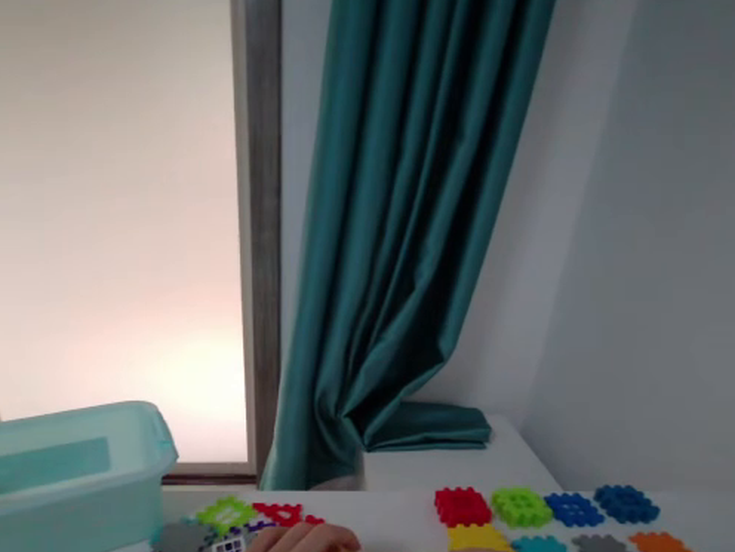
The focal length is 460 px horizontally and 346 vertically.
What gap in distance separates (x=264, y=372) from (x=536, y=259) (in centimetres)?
77.2

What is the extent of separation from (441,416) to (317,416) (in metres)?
0.34

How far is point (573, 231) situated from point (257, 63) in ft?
2.66

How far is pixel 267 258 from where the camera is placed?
1.06 m

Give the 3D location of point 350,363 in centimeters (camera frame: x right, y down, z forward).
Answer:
(-3.8, 26.2, 101.2)

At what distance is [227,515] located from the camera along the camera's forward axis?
47.6 cm

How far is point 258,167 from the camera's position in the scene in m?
0.98

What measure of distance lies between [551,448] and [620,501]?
77.4 centimetres

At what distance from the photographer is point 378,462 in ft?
3.22

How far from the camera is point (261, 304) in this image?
110.1 centimetres

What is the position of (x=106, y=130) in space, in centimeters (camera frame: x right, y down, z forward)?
(-74.2, -54.4, 135.3)

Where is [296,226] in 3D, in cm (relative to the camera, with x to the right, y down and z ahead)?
(-16.0, -14.2, 104.0)

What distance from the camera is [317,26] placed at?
92.9cm

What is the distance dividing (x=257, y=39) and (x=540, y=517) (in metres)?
1.09

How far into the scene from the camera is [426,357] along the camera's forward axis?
0.99 meters

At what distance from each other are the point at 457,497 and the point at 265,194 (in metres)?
0.81

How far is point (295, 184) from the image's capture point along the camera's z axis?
3.312 ft

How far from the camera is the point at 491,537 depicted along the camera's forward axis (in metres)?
0.43
